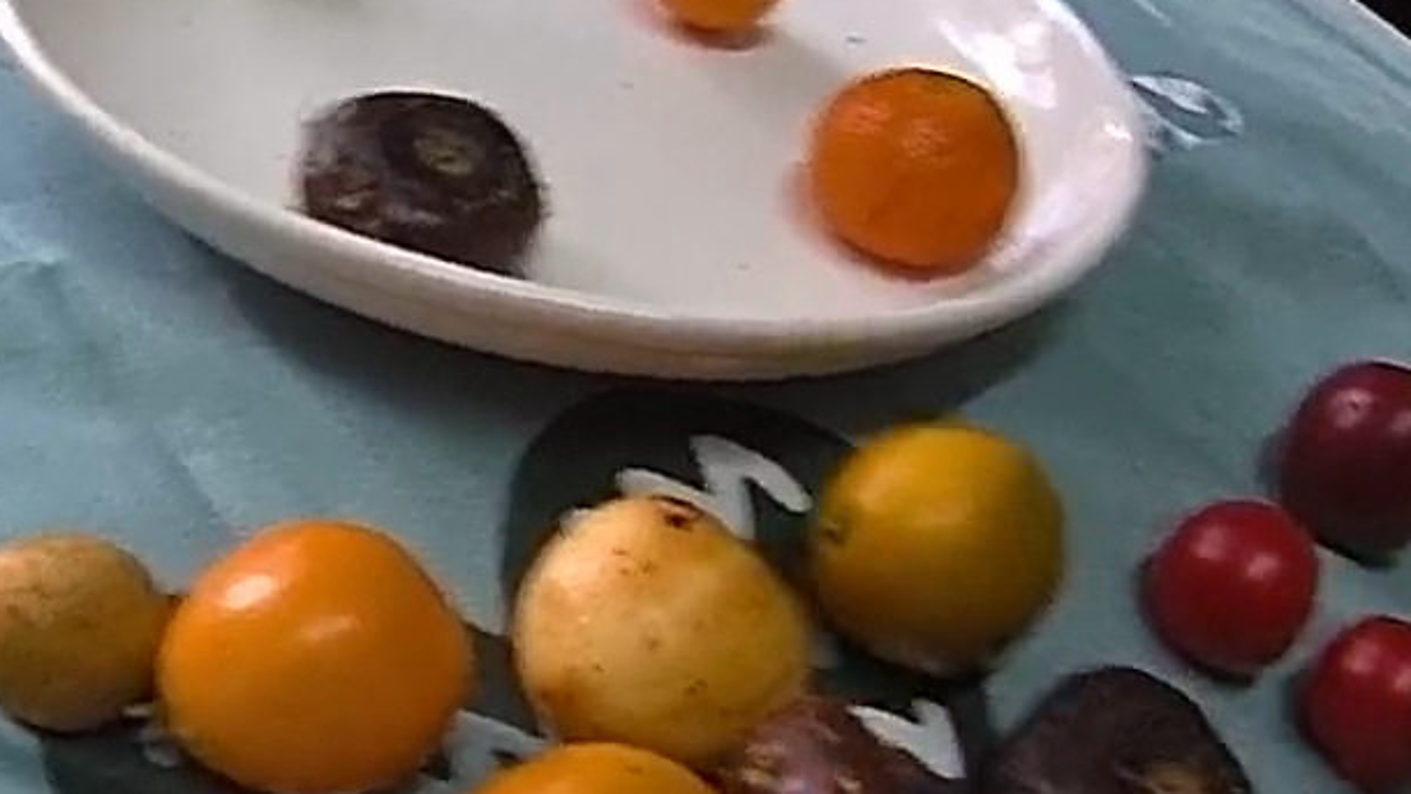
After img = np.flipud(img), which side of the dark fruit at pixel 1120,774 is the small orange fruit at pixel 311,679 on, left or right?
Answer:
Left.
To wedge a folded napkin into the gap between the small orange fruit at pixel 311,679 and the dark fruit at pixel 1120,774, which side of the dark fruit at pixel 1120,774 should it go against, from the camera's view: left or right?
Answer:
Left.
